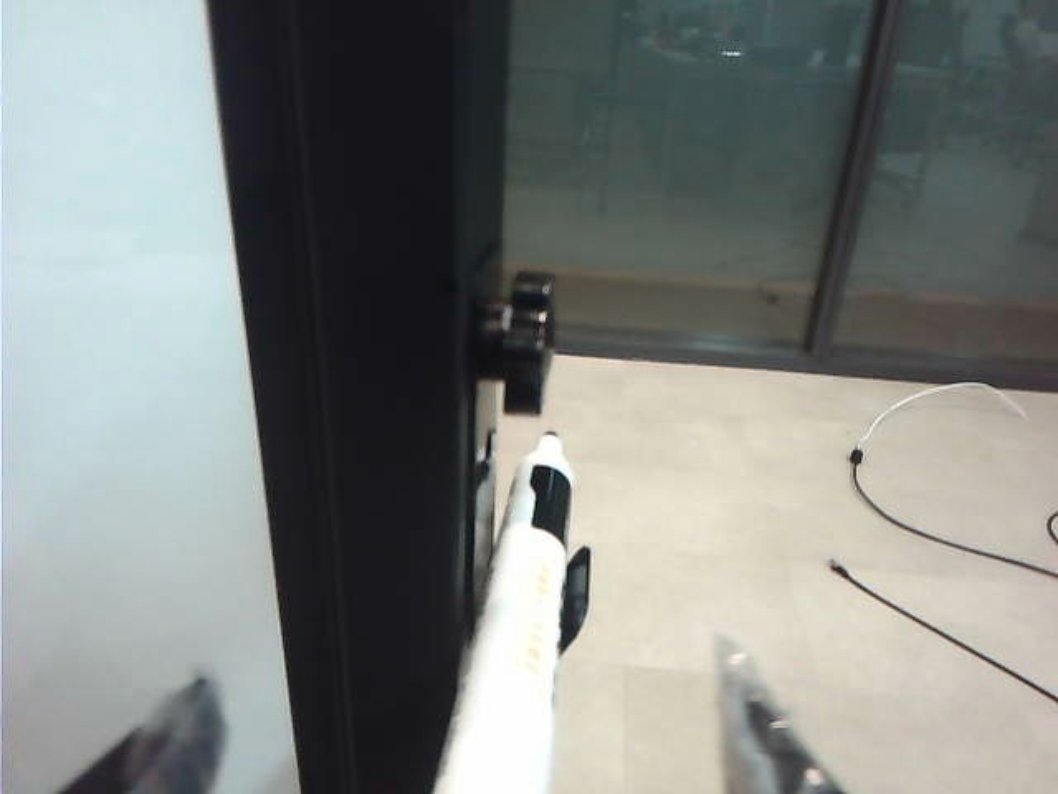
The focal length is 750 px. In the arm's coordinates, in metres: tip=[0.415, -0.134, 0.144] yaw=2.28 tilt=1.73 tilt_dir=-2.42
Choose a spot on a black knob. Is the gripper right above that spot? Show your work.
Black knob: pixel (526, 339)
Going straight down, the gripper lands at: (465, 750)
Gap right in the image ≈ 0.004 m
Gap up in the image ≈ 0.031 m
Image right, in the arm's axes = (cos(yaw), sin(yaw)) = (cos(2.28), sin(2.28)) = (-0.651, 0.759)
Image up, in the arm's axes = (-sin(yaw), cos(yaw)) = (-0.759, -0.651)
Move = gap right × image right + gap up × image up = 0.004 × (-0.651, 0.759) + 0.031 × (-0.759, -0.651) = (-0.026, -0.017) m
New position = tip + move = (0.415, -0.134) + (-0.026, -0.017) = (0.389, -0.151) m
Length of the move = √((-0.026)² + (-0.017)²) = 0.031 m
Lined up (within 0.02 m)? 0.031 ≥ 0.02, so no
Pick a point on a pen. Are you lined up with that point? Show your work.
Pen: pixel (526, 614)
Going straight down, the gripper lands at: (465, 750)
Gap right in the image ≈ 0.007 m
Gap up in the image ≈ 0.028 m
Image right, in the arm's axes = (cos(yaw), sin(yaw)) = (cos(2.28), sin(2.28)) = (-0.651, 0.759)
Image up, in the arm's axes = (-sin(yaw), cos(yaw)) = (-0.759, -0.651)
Move = gap right × image right + gap up × image up = 0.007 × (-0.651, 0.759) + 0.028 × (-0.759, -0.651) = (-0.026, -0.013) m
New position = tip + move = (0.415, -0.134) + (-0.026, -0.013) = (0.389, -0.147) m
Length of the move = √((-0.026)² + (-0.013)²) = 0.029 m
Lined up (within 0.02 m)? 0.029 ≥ 0.02, so no
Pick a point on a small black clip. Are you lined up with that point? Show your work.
Small black clip: pixel (574, 597)
Going straight down, the gripper lands at: (465, 750)
Gap right in the image ≈ 0.015 m
Gap up in the image ≈ 0.037 m
Image right, in the arm's axes = (cos(yaw), sin(yaw)) = (cos(2.28), sin(2.28)) = (-0.651, 0.759)
Image up, in the arm's axes = (-sin(yaw), cos(yaw)) = (-0.759, -0.651)
Move = gap right × image right + gap up × image up = 0.015 × (-0.651, 0.759) + 0.037 × (-0.759, -0.651) = (-0.038, -0.013) m
New position = tip + move = (0.415, -0.134) + (-0.038, -0.013) = (0.377, -0.147) m
Length of the move = √((-0.038)² + (-0.013)²) = 0.040 m
Lined up (within 0.02 m)? 0.040 ≥ 0.02, so no
